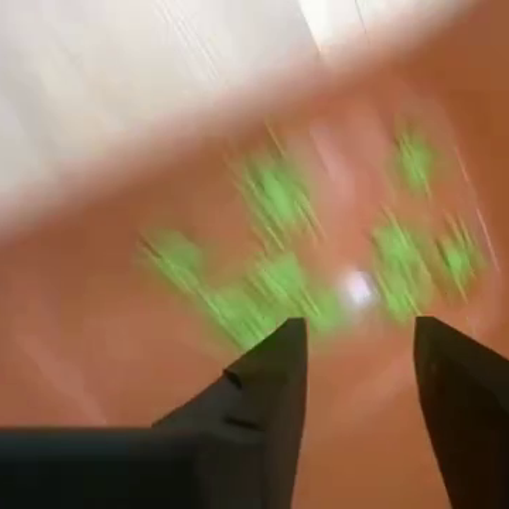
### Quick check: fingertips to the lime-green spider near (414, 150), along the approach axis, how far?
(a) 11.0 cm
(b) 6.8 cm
(a)

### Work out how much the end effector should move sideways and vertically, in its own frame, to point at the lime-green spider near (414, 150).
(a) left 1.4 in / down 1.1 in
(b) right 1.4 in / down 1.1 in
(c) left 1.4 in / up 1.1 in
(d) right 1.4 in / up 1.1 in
(d)

